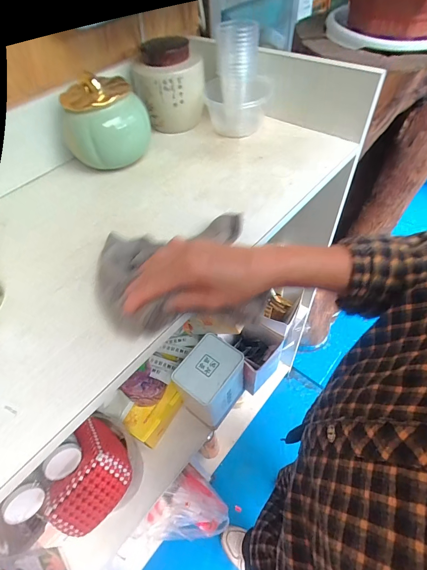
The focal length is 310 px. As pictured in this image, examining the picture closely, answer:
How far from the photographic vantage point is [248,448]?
1.183 meters

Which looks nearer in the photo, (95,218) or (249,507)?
(95,218)

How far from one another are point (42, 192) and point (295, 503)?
53.3 centimetres

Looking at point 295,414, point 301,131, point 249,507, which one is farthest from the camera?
point 295,414

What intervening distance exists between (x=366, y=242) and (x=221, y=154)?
316mm

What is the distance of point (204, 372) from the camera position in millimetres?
599

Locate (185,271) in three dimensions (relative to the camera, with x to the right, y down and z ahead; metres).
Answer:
(-0.025, -0.012, 0.277)

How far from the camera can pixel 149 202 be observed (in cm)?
45.5

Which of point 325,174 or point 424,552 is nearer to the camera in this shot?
point 424,552

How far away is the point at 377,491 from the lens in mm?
186

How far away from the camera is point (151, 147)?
54.7cm

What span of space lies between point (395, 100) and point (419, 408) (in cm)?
50.4

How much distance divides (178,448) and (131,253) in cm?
54.8

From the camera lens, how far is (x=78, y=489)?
461 millimetres

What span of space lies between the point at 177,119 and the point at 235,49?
140 millimetres

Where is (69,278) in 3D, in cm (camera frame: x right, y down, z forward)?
(-17.5, -0.8, 37.5)

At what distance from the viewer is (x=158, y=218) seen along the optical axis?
1.420 ft

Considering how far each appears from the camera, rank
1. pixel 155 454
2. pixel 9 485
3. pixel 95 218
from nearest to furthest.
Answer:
pixel 9 485 → pixel 95 218 → pixel 155 454

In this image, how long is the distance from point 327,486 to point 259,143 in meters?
0.503

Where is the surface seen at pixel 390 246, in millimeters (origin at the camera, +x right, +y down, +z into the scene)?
(175, -38, 305)

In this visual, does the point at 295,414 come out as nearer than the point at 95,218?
No

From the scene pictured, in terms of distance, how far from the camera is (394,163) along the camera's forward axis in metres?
0.700

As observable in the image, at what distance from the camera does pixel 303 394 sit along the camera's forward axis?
4.283ft
